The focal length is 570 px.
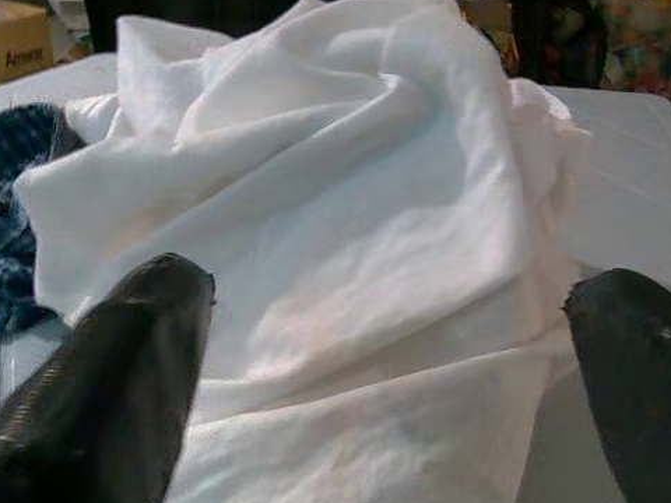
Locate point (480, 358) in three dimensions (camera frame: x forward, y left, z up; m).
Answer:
(0.132, -0.034, -0.025)

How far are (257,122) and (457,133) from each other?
2.22 inches

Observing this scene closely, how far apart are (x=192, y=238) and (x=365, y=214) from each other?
5.5cm

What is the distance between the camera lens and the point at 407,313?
0.139 metres

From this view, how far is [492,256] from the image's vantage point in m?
0.135

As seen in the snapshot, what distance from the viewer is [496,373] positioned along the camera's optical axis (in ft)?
0.434

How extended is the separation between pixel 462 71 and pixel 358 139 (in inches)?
1.31

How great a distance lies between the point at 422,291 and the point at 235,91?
8.8 cm

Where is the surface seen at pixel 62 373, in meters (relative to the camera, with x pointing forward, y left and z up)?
(0.064, 0.031, -0.014)

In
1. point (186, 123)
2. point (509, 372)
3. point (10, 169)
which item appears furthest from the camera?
point (10, 169)

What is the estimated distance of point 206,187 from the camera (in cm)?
17.1

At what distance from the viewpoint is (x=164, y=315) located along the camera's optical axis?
0.251 feet

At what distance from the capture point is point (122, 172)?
0.174 meters

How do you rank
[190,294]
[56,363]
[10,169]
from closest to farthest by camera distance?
[56,363] → [190,294] → [10,169]

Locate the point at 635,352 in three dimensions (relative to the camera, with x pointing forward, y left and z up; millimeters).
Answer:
(78, -42, -14)

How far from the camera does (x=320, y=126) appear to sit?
0.528 ft

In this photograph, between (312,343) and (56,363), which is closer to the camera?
(56,363)

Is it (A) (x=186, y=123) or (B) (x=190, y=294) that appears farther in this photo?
(A) (x=186, y=123)

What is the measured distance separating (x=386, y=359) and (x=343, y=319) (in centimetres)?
1.6

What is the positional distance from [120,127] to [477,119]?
0.413 feet

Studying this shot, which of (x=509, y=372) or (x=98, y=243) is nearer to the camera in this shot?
(x=509, y=372)

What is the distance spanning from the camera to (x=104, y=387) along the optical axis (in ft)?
0.208

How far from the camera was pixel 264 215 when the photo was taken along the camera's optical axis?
0.167 meters
